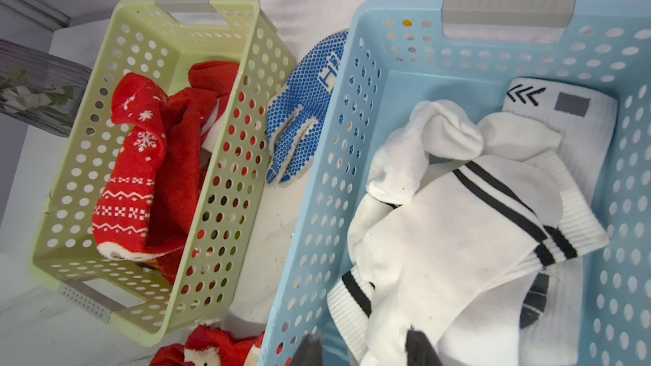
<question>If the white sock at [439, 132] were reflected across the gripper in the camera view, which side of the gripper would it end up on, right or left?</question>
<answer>left</answer>
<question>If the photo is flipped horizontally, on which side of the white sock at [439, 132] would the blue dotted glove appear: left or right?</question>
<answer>right</answer>
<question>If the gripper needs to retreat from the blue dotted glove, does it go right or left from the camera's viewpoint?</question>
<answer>right</answer>
